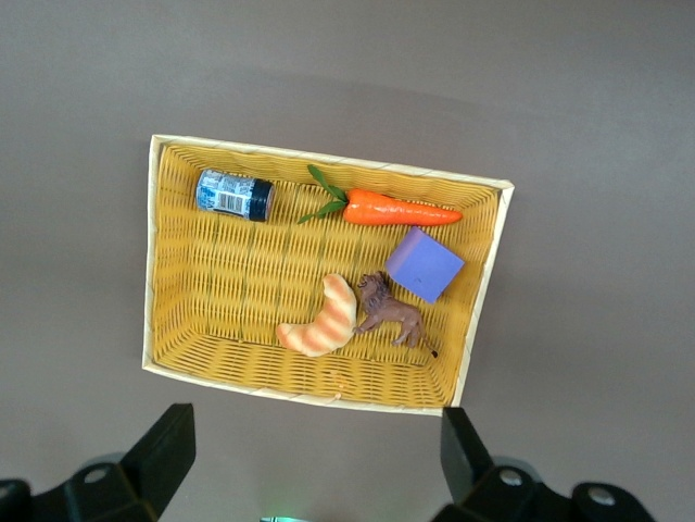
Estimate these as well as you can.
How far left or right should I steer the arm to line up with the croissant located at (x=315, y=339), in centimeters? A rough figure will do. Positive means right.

-3

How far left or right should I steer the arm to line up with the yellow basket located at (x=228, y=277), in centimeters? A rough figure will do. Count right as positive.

-14

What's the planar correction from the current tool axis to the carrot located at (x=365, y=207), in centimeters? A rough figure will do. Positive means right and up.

[3, 9]

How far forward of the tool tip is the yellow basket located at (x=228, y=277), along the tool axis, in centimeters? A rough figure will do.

37

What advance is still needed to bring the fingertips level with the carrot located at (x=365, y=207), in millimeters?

328

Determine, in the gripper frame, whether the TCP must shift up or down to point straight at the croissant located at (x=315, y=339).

down

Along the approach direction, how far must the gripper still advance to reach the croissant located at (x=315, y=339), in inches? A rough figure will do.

14

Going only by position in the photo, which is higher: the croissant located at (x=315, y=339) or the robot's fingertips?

the croissant located at (x=315, y=339)

